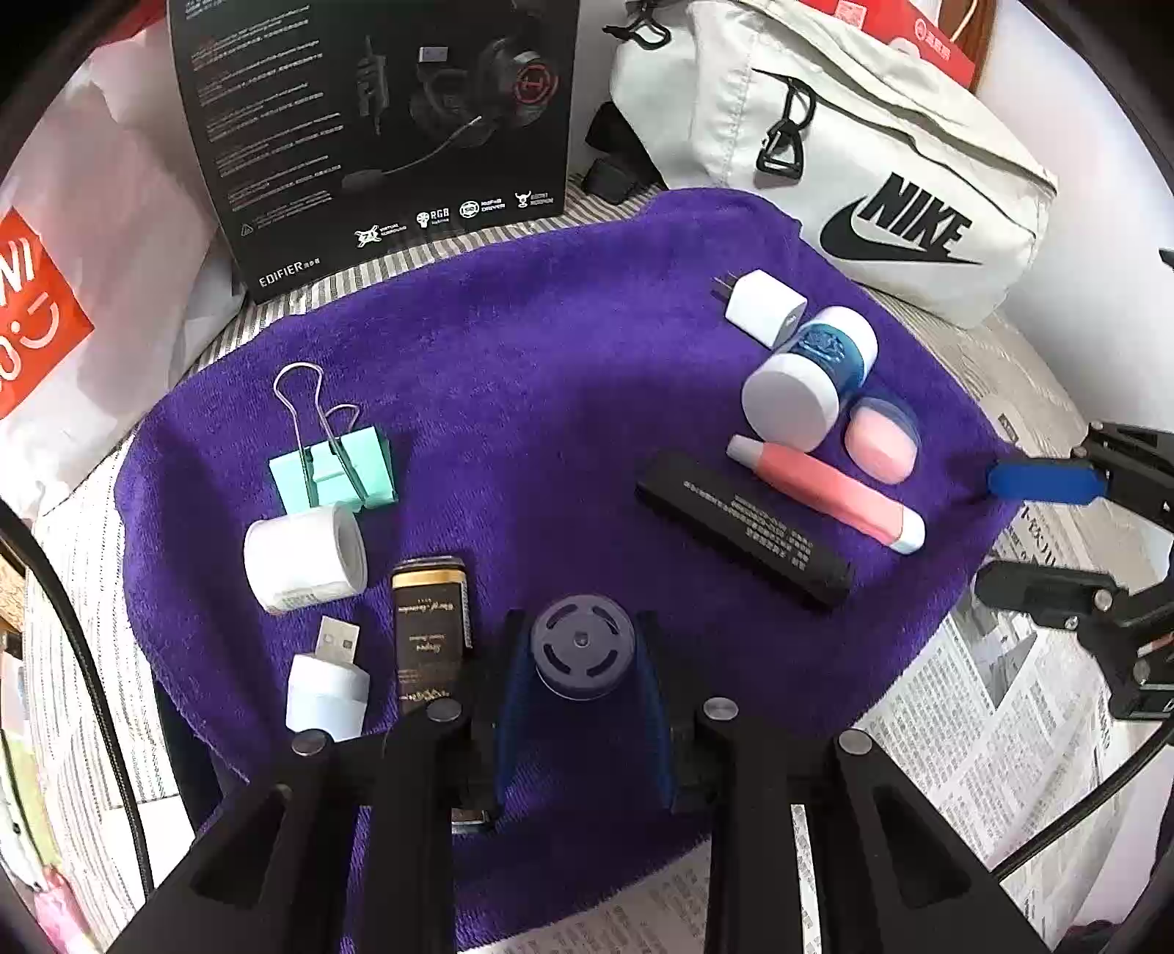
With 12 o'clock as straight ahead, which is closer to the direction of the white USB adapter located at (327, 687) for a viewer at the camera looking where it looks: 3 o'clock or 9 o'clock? 9 o'clock
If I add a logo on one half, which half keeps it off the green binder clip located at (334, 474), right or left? right
